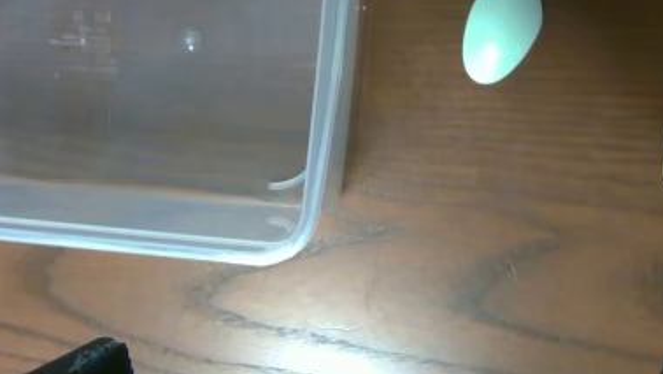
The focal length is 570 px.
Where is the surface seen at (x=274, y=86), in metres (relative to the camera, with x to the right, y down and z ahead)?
(-0.028, -0.051, 0.293)

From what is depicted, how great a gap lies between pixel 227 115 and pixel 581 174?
0.588ft

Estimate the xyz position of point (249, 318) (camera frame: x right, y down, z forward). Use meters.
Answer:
(-0.041, 0.068, 0.301)

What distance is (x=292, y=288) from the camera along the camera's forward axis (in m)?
0.296

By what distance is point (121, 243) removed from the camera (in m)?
0.206

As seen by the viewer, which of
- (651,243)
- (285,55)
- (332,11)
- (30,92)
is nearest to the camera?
(332,11)

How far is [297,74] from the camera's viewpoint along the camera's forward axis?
0.290 metres

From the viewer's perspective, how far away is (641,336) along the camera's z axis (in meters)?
0.259

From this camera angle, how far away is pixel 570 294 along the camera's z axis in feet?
0.870

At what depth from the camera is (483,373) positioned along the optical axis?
0.276 metres

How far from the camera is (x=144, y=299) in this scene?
313 millimetres

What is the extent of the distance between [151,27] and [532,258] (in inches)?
8.96

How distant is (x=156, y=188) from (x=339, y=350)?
0.127 metres

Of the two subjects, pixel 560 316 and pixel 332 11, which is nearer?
pixel 332 11

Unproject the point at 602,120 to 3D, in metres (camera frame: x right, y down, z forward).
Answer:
(0.129, -0.032, 0.259)

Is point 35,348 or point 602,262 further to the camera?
point 35,348

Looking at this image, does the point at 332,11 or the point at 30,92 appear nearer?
the point at 332,11

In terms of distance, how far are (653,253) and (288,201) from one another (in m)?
0.179

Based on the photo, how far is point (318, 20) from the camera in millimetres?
287

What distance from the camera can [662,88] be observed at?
253 mm

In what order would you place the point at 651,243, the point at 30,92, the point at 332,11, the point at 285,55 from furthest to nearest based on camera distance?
the point at 30,92 → the point at 285,55 → the point at 651,243 → the point at 332,11

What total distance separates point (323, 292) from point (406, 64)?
4.79 inches

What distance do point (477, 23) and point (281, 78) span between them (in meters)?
0.101
